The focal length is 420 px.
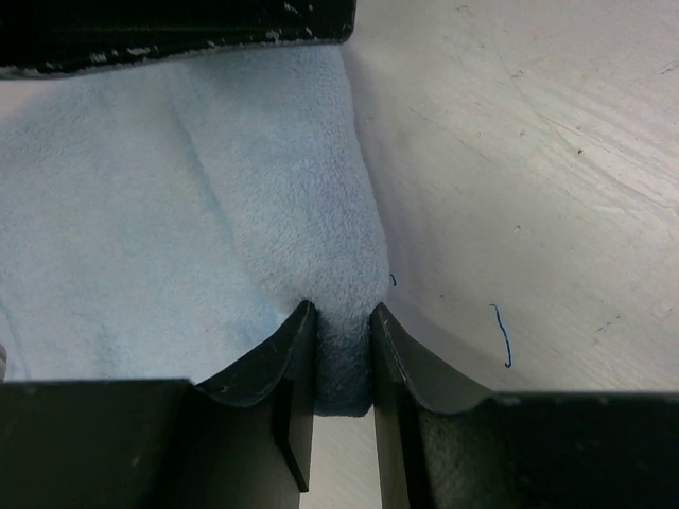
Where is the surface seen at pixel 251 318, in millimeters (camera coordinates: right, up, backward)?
(-41, -25, -179)

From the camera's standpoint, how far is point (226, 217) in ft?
0.553

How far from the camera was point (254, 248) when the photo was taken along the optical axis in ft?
0.511

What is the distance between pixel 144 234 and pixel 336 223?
10.5 centimetres

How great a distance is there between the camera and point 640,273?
12.9 cm

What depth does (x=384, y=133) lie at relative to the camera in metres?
0.153

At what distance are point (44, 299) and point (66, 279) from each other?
24 millimetres

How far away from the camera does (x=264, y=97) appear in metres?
0.153

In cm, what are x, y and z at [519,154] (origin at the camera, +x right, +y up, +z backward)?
(5.7, 3.5, -13.7)

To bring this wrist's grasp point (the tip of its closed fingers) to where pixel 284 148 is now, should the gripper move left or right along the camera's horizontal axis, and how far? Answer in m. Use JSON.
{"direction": "left", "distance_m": 0.022}

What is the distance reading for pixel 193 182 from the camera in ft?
0.599

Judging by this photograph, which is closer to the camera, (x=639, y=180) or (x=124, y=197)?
(x=639, y=180)

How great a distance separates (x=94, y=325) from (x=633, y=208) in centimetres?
24.4

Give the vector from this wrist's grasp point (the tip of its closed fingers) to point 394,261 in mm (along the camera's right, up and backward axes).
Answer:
(19, 18, -10)

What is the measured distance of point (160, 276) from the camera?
7.78 inches

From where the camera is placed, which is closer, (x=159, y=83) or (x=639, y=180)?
(x=639, y=180)

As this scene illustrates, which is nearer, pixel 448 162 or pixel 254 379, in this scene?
pixel 254 379

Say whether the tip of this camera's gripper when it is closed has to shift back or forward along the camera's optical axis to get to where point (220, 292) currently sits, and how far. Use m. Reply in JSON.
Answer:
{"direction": "forward", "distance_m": 0.036}

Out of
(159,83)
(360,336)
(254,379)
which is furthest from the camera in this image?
(159,83)

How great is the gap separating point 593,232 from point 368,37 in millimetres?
103

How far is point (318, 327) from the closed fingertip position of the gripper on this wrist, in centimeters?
3.6

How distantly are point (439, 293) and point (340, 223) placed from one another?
4.5 centimetres

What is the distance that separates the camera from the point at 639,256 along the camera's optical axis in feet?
0.421

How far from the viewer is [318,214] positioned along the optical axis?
14.7 centimetres

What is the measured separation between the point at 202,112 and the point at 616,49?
0.478 feet

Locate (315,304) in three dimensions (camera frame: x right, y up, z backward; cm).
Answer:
(-1.1, -1.5, -14.4)

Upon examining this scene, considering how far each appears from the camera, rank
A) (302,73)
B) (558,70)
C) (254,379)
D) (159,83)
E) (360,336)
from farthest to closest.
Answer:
(159,83)
(302,73)
(558,70)
(360,336)
(254,379)
